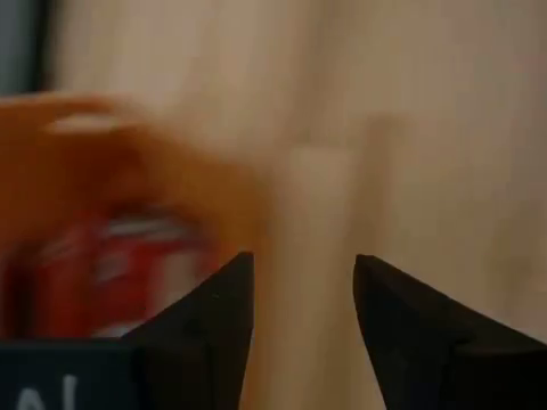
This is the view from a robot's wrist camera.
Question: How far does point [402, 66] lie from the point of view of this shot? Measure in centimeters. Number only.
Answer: 22.5

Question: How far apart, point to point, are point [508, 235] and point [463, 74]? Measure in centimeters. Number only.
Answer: 9.4

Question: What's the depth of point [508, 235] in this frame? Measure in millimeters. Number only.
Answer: 200

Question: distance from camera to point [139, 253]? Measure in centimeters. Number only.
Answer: 22.4

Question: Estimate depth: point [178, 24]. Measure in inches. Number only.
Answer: 11.8

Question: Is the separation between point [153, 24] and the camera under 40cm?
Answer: yes

